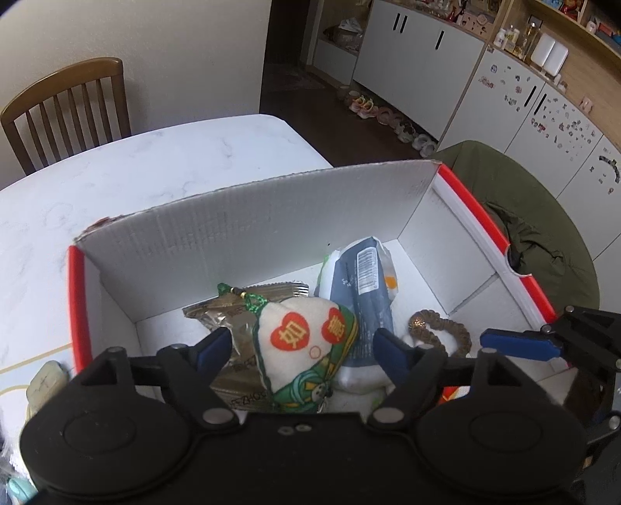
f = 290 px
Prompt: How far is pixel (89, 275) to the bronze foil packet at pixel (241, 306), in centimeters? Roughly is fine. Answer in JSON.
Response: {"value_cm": 9}

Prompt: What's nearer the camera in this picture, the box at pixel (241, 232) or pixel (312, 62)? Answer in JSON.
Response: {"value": "box at pixel (241, 232)"}

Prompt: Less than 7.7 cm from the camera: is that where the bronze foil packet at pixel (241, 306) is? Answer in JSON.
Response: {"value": false}

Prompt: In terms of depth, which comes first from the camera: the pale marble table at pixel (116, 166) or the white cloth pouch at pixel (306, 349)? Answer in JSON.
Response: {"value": "white cloth pouch"}

